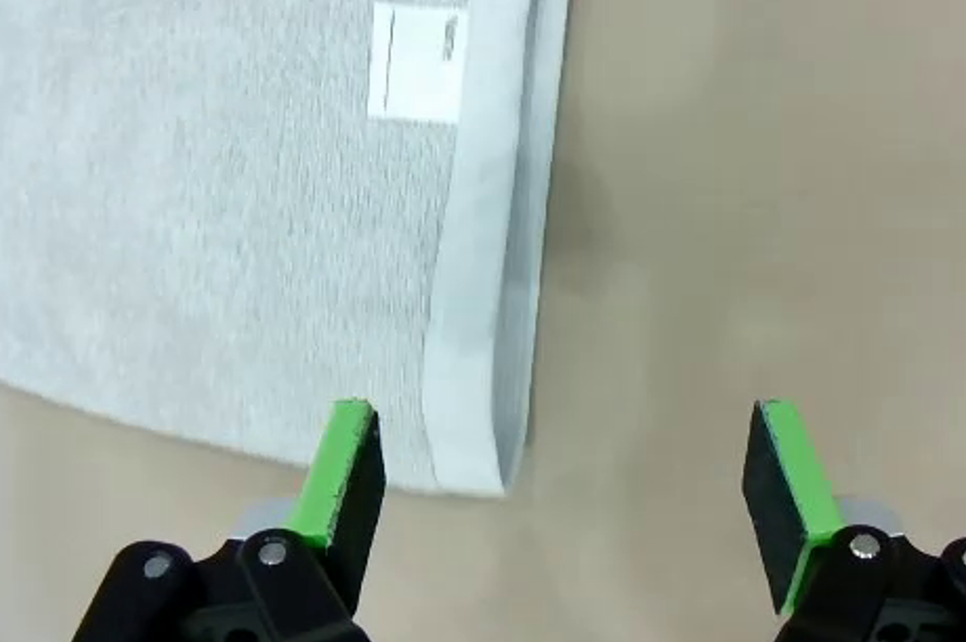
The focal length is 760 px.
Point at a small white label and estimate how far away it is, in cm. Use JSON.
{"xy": [416, 63], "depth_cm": 20.8}
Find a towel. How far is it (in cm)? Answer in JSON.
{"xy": [192, 198], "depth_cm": 22.3}
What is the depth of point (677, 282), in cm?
20.6
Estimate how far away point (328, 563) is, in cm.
9.8
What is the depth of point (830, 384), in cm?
20.2
